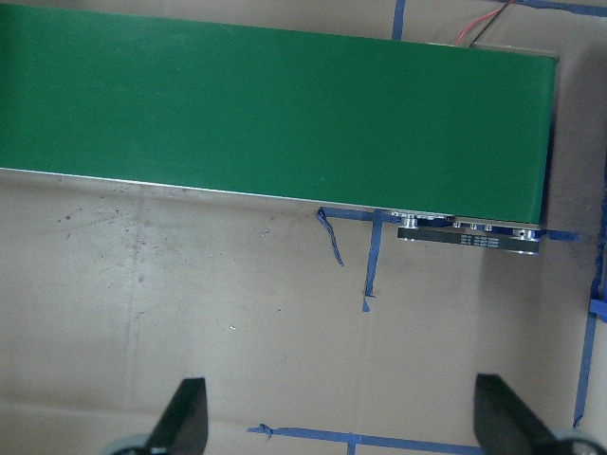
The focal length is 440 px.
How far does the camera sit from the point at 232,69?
1.297 ft

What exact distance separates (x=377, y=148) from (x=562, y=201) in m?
0.22

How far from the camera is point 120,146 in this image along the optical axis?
398 millimetres

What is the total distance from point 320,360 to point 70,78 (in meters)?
0.37

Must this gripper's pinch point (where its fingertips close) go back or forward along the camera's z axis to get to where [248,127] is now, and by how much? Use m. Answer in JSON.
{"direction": "forward", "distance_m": 0.236}

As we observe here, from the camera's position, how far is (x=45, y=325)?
47.7cm

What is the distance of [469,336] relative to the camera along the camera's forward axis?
47.0cm

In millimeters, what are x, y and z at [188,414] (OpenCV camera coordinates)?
(-34, 53, 122)

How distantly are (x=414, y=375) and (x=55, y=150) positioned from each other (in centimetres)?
42.2

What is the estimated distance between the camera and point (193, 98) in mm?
396

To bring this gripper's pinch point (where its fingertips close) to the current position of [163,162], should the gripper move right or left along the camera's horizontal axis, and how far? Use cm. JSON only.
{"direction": "left", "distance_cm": 14.3}

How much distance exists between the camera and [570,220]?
46.5cm

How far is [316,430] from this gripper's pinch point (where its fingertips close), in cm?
35.6

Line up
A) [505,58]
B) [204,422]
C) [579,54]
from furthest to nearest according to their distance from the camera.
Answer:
[579,54], [505,58], [204,422]

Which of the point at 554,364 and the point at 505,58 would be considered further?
the point at 554,364

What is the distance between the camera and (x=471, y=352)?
47.0 cm

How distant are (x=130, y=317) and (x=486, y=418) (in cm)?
42.2

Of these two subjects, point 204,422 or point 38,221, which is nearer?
point 204,422

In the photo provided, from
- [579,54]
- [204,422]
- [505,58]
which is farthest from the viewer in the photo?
[579,54]

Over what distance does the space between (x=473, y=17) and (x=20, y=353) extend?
60.9 cm

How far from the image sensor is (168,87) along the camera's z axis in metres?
0.40

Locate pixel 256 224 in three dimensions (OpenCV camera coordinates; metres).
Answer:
(-0.056, 0.000, 0.470)

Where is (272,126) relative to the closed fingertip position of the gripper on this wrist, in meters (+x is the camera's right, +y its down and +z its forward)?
(-0.044, -0.149, 0.236)

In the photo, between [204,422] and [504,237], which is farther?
[504,237]

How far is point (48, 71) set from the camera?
1.307 ft

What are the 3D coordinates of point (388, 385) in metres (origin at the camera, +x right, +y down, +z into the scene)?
(0.085, 0.174, 0.473)

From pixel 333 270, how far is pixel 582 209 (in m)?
0.27
